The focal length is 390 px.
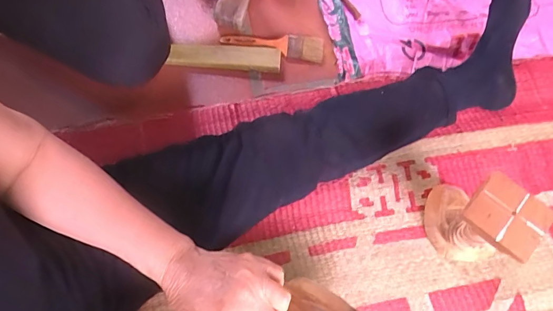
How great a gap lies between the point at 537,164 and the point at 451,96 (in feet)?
0.574

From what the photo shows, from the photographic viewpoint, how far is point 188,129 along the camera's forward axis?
0.635 metres

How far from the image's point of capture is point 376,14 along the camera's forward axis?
0.708 meters

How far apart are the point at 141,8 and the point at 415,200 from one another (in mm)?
489

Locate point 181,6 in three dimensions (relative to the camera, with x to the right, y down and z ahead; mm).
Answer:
(-171, -270, 711)

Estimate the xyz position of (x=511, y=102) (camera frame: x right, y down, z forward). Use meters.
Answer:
(0.371, -0.084, 0.622)

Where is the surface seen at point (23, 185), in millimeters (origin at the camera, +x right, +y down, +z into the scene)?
(-238, 28, 369)

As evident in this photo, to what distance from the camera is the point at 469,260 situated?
568 millimetres

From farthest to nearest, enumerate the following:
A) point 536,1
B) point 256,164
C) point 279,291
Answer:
point 536,1, point 256,164, point 279,291

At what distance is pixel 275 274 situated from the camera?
0.376 meters

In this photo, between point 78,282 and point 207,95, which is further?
point 207,95

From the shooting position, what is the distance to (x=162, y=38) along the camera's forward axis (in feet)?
1.863

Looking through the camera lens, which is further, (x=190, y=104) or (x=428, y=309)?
(x=190, y=104)

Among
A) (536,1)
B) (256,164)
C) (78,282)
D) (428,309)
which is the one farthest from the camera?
(536,1)

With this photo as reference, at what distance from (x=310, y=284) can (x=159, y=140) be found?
0.323 m

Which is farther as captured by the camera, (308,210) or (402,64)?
(402,64)

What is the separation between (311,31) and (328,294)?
1.455 feet

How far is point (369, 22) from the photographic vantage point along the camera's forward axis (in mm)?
706

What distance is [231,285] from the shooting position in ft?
1.159

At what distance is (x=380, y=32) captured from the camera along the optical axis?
69.3cm

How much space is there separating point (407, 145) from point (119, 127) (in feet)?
1.503

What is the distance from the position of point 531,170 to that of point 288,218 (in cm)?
38.7

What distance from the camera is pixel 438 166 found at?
61.1 centimetres
